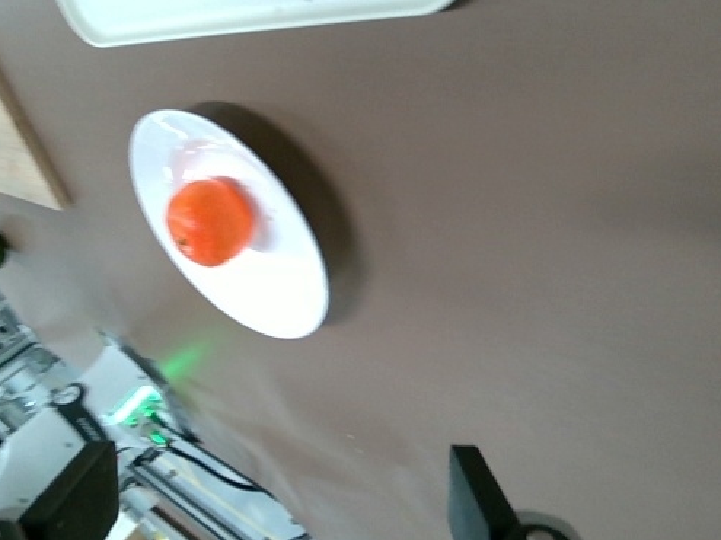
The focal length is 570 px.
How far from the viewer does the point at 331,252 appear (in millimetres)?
445

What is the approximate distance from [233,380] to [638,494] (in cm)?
48.7

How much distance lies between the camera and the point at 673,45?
0.23 meters

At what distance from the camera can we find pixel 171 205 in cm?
44.3

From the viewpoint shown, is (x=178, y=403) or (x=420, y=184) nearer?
(x=420, y=184)

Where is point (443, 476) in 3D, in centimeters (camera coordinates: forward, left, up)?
(54.6, -7.8, -19.6)

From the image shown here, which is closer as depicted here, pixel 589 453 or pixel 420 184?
pixel 420 184

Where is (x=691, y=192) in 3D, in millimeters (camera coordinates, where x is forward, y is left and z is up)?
(260, -148, 35)

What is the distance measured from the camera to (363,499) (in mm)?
694

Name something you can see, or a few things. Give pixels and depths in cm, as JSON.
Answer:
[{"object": "plate", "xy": [271, 287], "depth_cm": 50.2}, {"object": "orange", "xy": [211, 221], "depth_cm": 43.7}]

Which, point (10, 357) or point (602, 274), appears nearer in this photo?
point (602, 274)

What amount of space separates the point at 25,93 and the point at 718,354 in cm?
69.8

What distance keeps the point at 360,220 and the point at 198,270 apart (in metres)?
0.22

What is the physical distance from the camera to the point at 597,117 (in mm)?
264

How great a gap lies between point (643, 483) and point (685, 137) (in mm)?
249

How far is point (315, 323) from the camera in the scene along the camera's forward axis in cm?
45.0

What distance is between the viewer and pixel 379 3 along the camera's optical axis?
0.29 metres

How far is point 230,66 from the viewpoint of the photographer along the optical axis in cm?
38.9
